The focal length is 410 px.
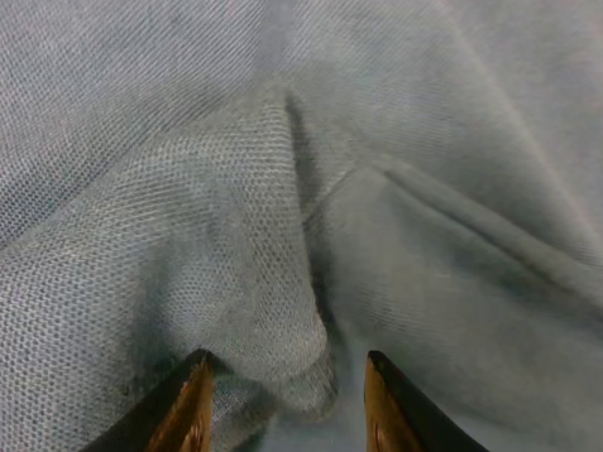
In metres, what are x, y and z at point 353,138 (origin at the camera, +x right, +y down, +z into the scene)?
(0.014, -0.024, 0.114)

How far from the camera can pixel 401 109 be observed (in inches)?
4.75

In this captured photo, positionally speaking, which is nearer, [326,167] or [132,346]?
[132,346]

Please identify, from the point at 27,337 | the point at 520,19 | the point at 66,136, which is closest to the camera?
the point at 27,337

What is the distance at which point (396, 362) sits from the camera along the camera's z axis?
4.74 inches

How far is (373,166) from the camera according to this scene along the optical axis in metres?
0.116

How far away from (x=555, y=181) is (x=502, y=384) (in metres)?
0.065

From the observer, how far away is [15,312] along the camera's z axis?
0.253 ft

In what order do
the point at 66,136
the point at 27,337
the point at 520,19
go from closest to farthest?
the point at 27,337 → the point at 66,136 → the point at 520,19

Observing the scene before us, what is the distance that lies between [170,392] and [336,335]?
5.7 centimetres

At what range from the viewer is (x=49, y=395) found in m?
0.080

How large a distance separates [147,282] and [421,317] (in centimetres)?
7.7

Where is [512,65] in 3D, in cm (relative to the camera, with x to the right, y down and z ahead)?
(6.5, -4.9, 12.7)

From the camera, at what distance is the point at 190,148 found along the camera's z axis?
0.278ft

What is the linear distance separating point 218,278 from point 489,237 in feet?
0.265

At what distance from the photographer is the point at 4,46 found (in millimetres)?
101

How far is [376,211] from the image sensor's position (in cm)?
11.7

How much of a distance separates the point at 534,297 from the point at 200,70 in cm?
12.0

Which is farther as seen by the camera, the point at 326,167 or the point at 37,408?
the point at 326,167

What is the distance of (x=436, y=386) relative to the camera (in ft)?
0.404

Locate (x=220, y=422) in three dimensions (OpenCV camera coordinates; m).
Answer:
(-0.021, 0.050, 0.103)

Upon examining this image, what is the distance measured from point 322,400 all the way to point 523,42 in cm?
12.2

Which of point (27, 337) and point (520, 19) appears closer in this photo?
point (27, 337)
